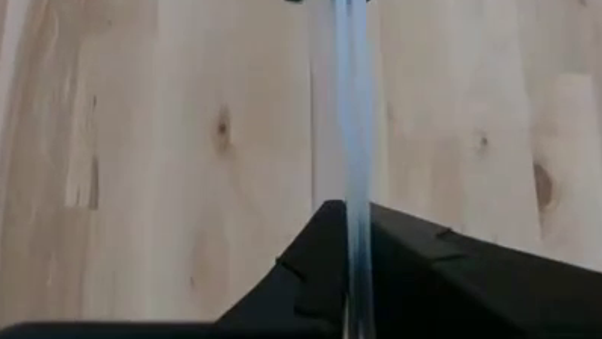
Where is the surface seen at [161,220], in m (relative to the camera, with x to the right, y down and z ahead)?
(-0.076, 0.027, 0.266)

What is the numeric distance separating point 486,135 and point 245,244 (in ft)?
0.503

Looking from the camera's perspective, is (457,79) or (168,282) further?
(457,79)

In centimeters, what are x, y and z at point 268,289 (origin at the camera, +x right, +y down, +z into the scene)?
(-0.4, 1.6, 6.6)

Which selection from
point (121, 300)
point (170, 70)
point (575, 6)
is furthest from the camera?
point (575, 6)

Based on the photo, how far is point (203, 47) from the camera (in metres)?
0.283

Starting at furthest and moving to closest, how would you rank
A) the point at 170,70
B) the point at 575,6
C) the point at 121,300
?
the point at 575,6 → the point at 170,70 → the point at 121,300

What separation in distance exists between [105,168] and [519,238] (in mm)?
235

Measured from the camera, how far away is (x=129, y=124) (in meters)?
0.272

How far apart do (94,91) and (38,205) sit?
6.8 centimetres

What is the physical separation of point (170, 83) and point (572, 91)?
0.796 feet

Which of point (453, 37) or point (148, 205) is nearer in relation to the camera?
point (148, 205)

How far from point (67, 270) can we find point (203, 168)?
0.287ft

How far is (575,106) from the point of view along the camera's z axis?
297 millimetres

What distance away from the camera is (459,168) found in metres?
0.285

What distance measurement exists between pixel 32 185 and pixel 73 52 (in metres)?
0.078

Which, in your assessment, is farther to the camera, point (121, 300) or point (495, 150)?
point (495, 150)

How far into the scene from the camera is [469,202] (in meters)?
0.282

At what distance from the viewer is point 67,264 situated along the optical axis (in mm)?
258

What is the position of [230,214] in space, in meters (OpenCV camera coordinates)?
(-0.039, 0.024, 0.270)

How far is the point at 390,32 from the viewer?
294 mm

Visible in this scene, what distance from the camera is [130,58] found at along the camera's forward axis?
27.8 centimetres

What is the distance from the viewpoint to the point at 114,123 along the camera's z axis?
0.890 ft
